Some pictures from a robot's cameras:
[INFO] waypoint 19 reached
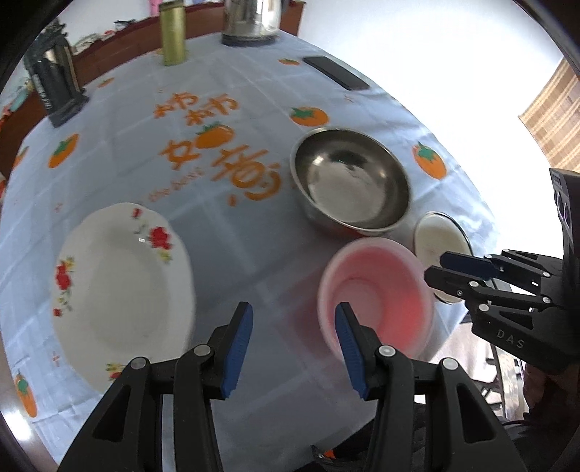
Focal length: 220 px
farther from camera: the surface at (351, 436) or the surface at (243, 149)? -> surface at (243, 149)
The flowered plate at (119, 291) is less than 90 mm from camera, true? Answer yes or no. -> no
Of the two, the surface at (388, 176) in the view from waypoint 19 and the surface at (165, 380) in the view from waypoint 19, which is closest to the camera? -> surface at (165, 380) in the view from waypoint 19
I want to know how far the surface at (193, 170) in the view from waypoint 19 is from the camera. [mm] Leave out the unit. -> 237
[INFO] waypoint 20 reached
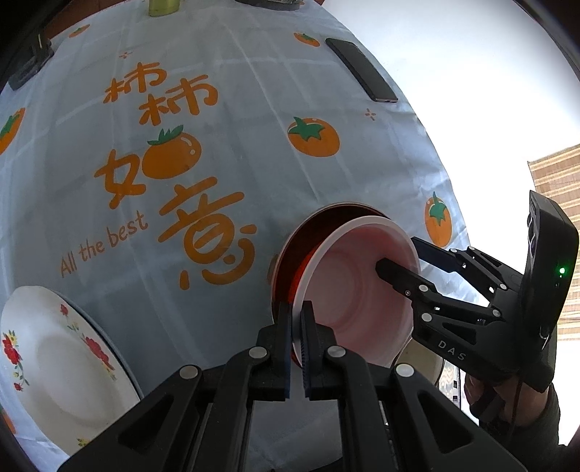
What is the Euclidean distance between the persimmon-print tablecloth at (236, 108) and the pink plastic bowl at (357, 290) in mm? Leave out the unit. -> 210
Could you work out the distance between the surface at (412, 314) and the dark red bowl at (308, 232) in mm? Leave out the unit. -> 107
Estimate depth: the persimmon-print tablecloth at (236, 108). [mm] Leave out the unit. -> 189
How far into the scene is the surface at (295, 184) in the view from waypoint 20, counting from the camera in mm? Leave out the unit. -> 203
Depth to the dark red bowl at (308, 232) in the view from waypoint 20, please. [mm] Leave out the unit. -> 136
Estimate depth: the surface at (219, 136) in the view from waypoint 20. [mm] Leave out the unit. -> 181
